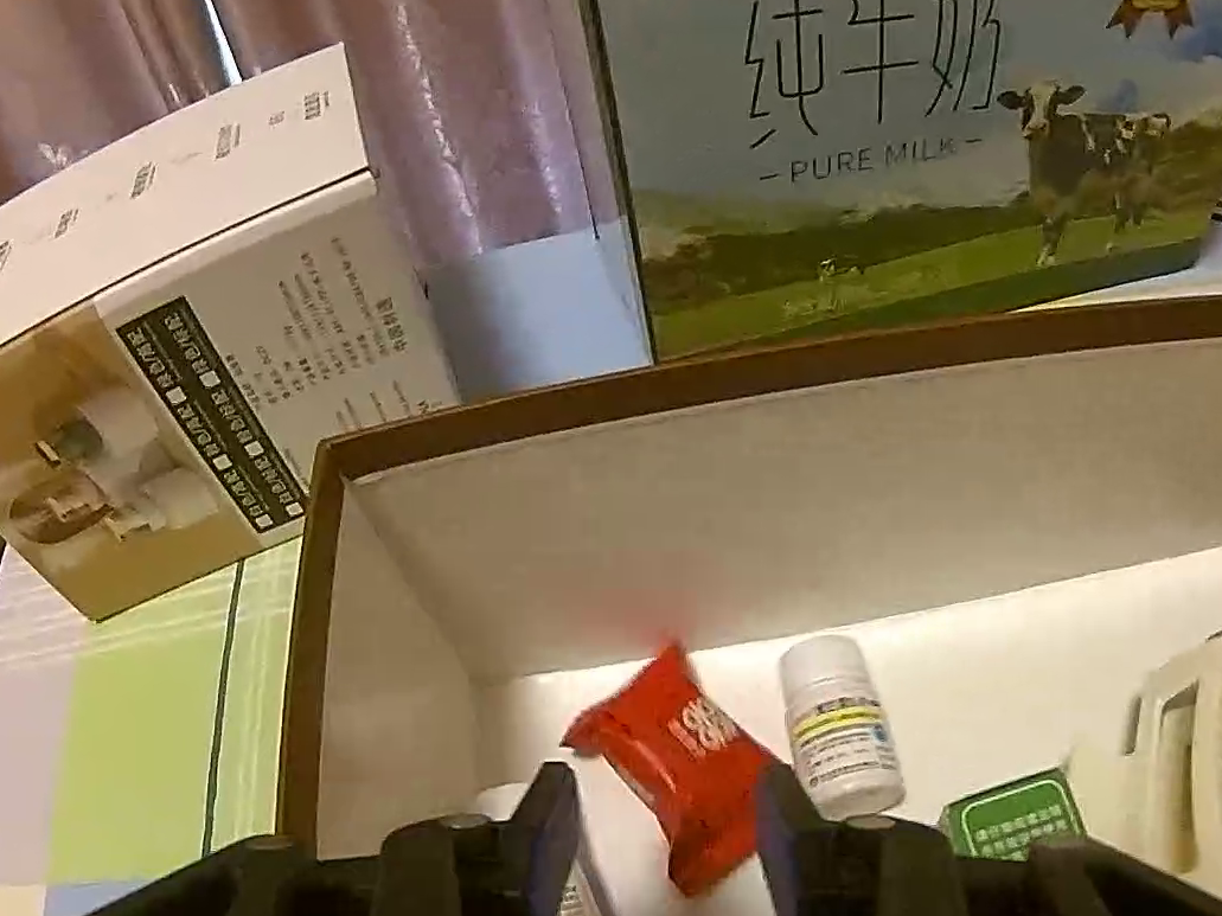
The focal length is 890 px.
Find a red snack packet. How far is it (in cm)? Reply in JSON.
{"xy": [671, 744], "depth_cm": 24.4}
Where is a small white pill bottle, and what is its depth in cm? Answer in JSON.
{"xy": [836, 723], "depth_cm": 23.2}
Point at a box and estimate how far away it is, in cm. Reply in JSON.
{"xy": [145, 348], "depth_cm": 23.4}
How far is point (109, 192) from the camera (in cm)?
25.1
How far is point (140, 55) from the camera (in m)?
0.896
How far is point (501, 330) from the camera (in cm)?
37.4
